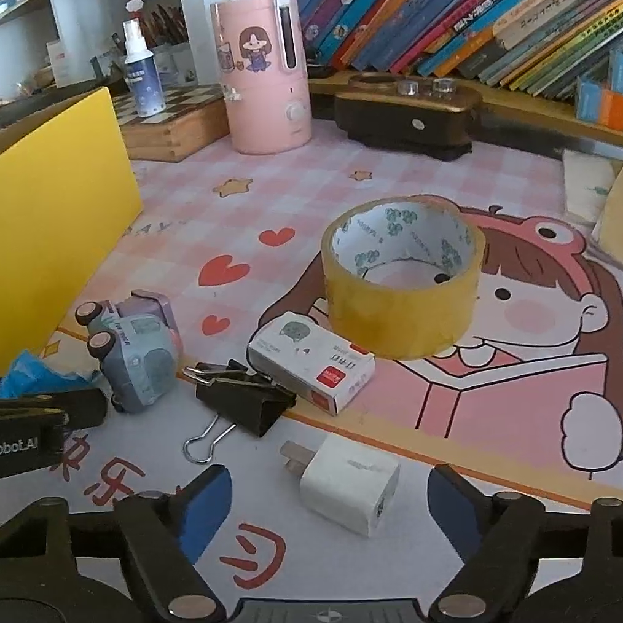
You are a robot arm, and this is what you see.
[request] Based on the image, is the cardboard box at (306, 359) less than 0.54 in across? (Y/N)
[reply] N
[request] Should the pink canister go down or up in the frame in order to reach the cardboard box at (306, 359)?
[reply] down
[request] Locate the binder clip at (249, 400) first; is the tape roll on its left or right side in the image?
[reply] right
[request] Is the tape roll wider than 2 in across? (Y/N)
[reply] Y
